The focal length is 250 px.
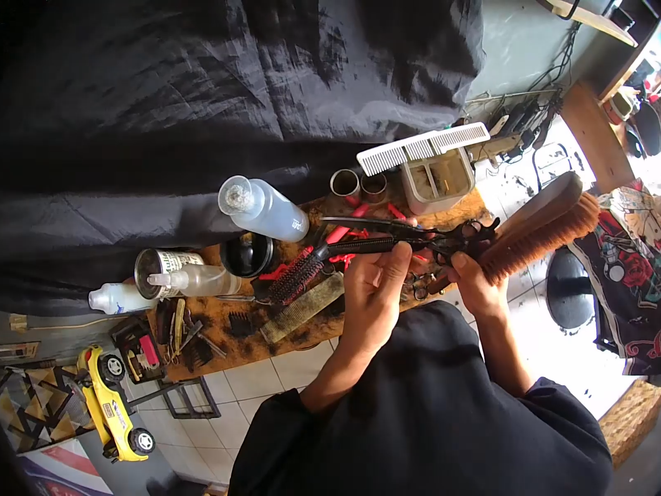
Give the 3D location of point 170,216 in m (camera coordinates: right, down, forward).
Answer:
(-0.211, -0.042, 0.284)

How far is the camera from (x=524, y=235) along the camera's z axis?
0.16 meters

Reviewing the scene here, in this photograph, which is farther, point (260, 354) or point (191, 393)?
point (191, 393)

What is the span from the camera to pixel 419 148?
1.033 feet

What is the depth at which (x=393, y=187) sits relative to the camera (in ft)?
1.33

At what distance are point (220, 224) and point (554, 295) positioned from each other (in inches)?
63.69

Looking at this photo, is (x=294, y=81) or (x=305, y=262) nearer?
(x=294, y=81)

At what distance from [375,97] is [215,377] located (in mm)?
1766

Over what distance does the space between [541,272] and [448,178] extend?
1.23 meters

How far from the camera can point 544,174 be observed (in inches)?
43.42

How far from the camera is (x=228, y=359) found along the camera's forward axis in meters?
0.45

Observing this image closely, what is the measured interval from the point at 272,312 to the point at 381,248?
0.28 meters

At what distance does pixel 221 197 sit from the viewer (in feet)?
0.85

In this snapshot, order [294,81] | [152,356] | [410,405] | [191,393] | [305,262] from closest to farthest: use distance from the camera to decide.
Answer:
1. [294,81]
2. [410,405]
3. [305,262]
4. [152,356]
5. [191,393]

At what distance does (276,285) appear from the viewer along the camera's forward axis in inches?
14.91

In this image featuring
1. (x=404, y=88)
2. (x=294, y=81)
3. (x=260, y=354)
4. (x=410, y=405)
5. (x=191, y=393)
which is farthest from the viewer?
(x=191, y=393)

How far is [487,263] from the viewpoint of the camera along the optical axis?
211 mm

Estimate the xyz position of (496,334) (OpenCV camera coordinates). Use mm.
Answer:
(204, 106, 250)

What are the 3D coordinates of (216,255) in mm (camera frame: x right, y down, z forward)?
(-234, 14, 480)

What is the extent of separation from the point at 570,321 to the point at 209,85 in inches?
73.28

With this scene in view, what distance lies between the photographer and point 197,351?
0.45m

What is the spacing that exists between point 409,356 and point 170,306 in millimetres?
483

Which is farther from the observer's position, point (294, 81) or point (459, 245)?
point (459, 245)
